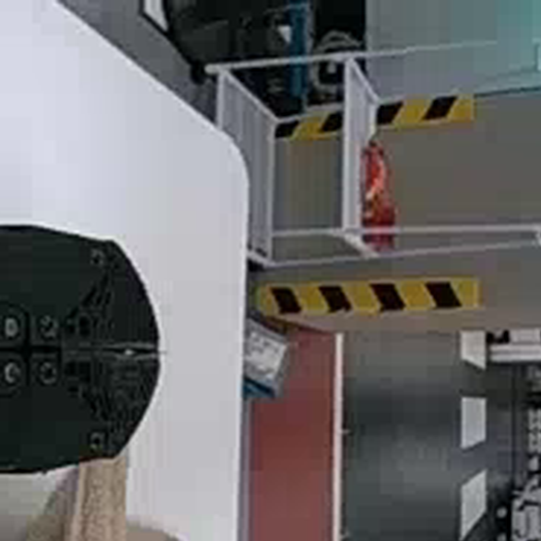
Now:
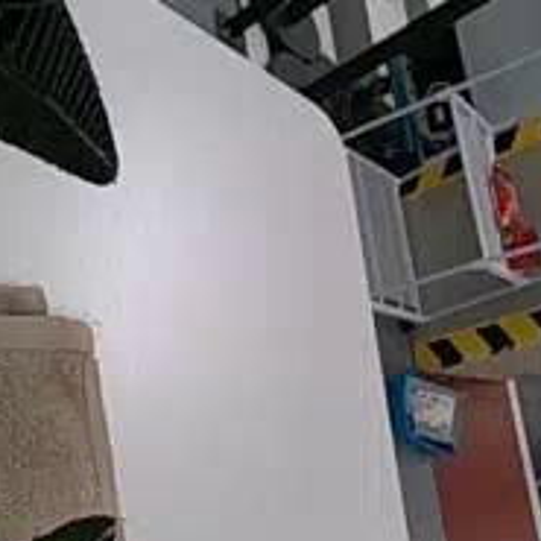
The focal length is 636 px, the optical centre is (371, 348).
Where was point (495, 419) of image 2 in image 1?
[318, 369]
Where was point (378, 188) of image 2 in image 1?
[256, 125]
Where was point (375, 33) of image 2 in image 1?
out of view
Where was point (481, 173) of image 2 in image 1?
[357, 142]
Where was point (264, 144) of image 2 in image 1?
[183, 182]
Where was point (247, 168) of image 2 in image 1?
[165, 206]
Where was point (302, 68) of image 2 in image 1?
out of view
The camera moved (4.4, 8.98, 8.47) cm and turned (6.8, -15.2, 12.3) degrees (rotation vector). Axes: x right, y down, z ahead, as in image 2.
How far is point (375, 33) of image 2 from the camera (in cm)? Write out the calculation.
Same point in image 1: out of view, so can't triangulate
Estimated depth ≈ 273.4 cm
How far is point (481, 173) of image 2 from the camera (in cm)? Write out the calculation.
Same point in image 1: (357, 142)
Lens distortion: small
Corrected for the turn = (357, 142) rotated by (-6.8, 15.2, -12.3) degrees = (490, 209)
Disparity in y = 209 − 173 = 36 px
Pixels from centre = 209 − 348 = -139 px
Depth = (focal length × move down − pixels from centre × move ahead) / disparity = (636 × 8.98 − (-139) × 8.47) / 36 = (5711.28 − (-1177.33)) / 36 = 6888.61 / 36 = 191.4 cm
